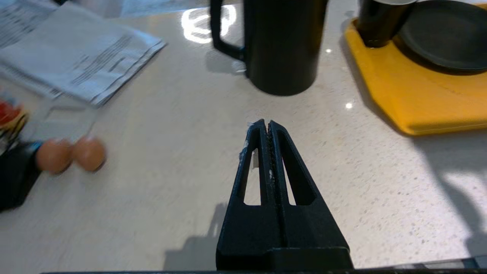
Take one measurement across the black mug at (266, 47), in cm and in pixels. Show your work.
Actual size ≈ 17.0 cm
Opposite edges: (214, 47), (320, 47)
Size in the image = 320 − 214 = 106 px
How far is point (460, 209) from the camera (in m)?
0.325
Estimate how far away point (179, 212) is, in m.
0.345
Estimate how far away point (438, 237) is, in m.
0.309
